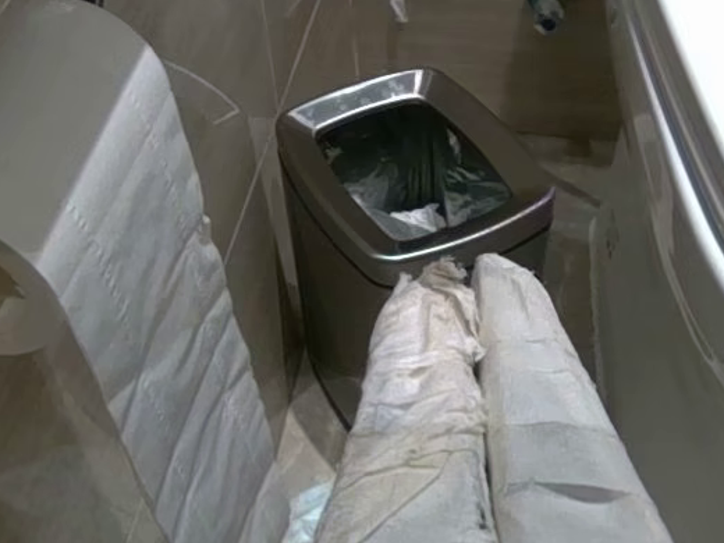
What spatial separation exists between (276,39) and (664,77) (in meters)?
0.37

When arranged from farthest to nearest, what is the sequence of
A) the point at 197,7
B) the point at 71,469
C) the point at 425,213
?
1. the point at 425,213
2. the point at 197,7
3. the point at 71,469

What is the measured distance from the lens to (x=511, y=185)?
730mm

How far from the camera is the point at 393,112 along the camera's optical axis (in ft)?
2.66

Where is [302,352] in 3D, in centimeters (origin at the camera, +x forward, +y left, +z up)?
(95.4, 6.2, -8.7)

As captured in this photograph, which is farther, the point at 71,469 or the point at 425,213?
the point at 425,213

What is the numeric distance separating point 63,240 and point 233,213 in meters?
0.46

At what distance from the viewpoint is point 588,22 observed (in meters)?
1.09

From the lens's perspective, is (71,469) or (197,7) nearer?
(71,469)

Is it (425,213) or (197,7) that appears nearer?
(197,7)

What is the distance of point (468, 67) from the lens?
3.837 ft

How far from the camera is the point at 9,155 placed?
0.859ft

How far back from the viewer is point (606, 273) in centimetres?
95.6

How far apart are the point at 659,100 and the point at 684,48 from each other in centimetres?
3.6

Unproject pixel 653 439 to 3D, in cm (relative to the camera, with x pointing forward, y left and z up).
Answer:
(74.8, -24.5, -14.2)

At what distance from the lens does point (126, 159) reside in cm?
29.4

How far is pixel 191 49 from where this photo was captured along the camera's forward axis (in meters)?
0.61

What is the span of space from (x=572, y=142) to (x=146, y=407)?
961mm

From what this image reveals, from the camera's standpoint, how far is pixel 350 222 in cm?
69.7

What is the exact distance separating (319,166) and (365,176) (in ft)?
0.31

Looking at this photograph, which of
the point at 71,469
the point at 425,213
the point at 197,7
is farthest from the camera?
the point at 425,213

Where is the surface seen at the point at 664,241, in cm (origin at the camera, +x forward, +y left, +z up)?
(55.8, -18.7, 1.8)

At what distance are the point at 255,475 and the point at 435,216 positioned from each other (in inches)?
17.75
